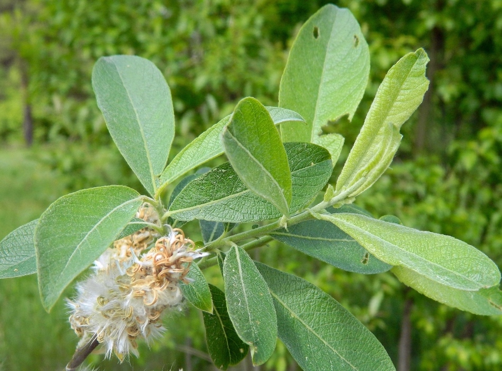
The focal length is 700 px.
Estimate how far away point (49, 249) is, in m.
0.157
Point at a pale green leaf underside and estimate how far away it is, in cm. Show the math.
Position in the image: (420, 251)
Edge pixels: (319, 215), (500, 280)
Apparent size = sqrt((500 - 319)**2 + (280 - 215)**2) = 192 px
True size ~ 4.6 cm
Depth = focal length * true size / apparent size = 700 * 4.6 / 192 = 16.8 cm
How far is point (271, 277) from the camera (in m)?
0.204
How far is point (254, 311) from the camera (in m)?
0.178
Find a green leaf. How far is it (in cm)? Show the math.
Position in the image: (245, 203)
Edge pixels: (169, 211), (331, 166)
Apparent size = sqrt((331 - 169)**2 + (211 - 166)**2) = 168 px
True size ~ 4.4 cm
Depth = focal length * true size / apparent size = 700 * 4.4 / 168 = 18.3 cm
